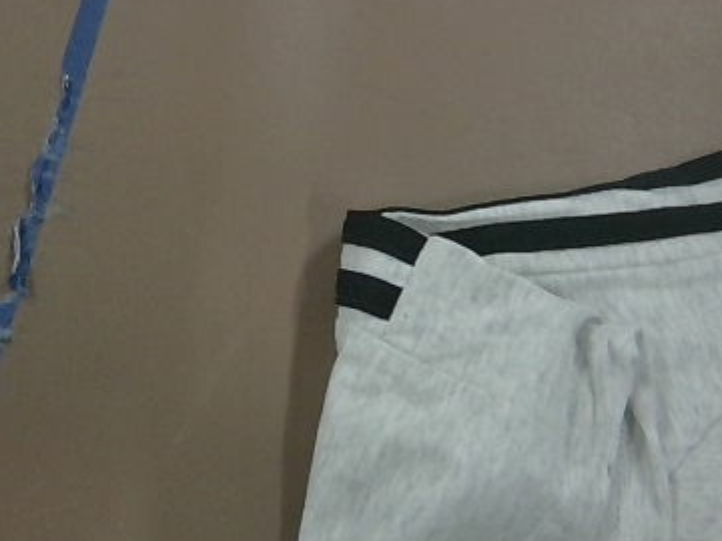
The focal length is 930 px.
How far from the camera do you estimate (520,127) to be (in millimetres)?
359

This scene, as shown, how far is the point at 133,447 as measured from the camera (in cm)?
29.0

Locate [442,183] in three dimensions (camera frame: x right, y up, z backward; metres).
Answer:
(0.030, 0.032, -0.344)

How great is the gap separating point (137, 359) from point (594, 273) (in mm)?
164

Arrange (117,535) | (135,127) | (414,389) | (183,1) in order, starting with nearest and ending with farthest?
(117,535)
(414,389)
(135,127)
(183,1)

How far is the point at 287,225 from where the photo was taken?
328mm

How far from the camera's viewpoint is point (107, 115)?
33.2 cm

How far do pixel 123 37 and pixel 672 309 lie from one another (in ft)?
0.74

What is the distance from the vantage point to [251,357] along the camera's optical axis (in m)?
0.31

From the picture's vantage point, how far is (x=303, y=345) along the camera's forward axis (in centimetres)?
31.3

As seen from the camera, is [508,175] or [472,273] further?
[508,175]

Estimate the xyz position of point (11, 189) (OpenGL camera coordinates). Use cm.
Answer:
(-12.1, 2.8, -31.6)

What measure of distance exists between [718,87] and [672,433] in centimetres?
14.7

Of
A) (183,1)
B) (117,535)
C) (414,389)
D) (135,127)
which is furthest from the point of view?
(183,1)

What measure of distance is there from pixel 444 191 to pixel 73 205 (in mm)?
132

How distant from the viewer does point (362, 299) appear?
31.0 centimetres

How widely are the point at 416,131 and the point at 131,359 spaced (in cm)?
13.5

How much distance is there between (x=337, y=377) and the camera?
0.995 ft

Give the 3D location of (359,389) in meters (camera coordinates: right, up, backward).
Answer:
(0.000, -0.038, -0.301)

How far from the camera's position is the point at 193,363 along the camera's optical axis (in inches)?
11.96

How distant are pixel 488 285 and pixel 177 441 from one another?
0.11 metres

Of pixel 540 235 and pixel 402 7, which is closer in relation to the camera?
pixel 540 235

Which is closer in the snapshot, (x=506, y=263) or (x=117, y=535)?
(x=117, y=535)
